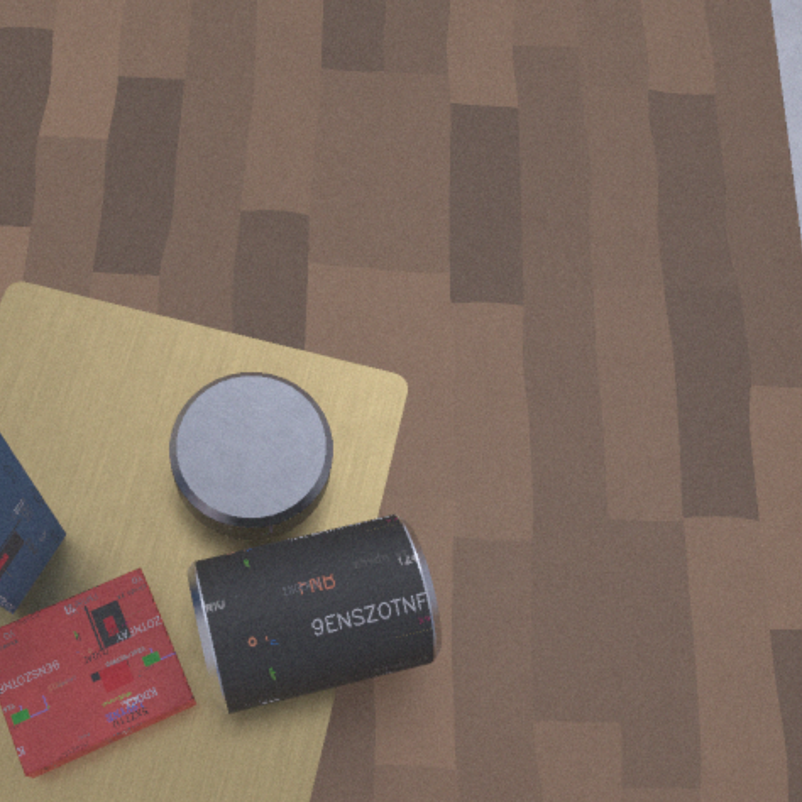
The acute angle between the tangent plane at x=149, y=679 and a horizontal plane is 0 deg.
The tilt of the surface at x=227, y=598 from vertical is 75 deg.
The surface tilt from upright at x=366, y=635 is 55 deg.
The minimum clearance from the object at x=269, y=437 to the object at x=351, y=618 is 12 mm.
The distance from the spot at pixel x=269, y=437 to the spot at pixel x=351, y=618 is 113 mm.
